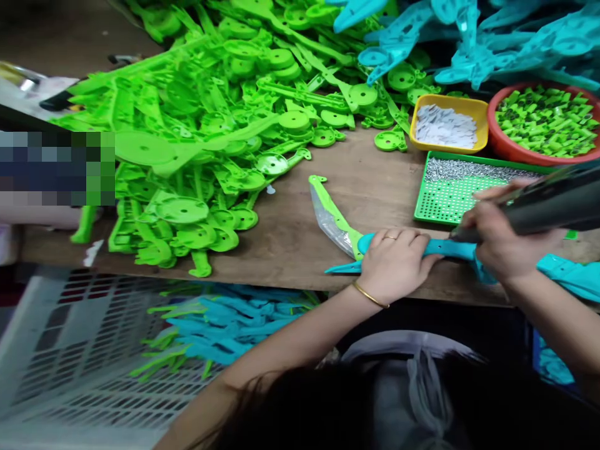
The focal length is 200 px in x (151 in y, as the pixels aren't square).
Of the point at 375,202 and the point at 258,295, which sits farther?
the point at 258,295

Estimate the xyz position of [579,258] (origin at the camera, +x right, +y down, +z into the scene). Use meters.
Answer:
(0.415, 0.073, 0.169)

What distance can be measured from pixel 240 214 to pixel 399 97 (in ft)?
1.191

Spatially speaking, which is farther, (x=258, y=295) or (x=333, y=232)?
(x=258, y=295)

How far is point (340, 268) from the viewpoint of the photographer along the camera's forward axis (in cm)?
28.4

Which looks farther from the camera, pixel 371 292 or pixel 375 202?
pixel 375 202

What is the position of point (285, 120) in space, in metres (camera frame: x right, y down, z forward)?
(-0.019, -0.209, 0.349)

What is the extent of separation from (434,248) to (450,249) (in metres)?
0.026

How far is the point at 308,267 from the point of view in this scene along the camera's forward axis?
33.3 centimetres

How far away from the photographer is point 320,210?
326mm

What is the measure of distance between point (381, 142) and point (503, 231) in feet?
0.948

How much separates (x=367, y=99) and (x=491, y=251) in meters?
0.351

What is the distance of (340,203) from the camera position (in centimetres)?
33.4

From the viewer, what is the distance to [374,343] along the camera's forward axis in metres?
0.330

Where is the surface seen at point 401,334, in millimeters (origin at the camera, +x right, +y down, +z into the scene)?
(154, 244, 303)

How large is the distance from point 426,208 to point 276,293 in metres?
0.712

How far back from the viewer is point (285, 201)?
0.373 m

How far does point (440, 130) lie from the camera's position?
261 mm

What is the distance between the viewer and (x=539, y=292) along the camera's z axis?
11.7cm

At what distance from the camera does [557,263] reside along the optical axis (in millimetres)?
166

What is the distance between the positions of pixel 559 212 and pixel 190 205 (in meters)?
0.388
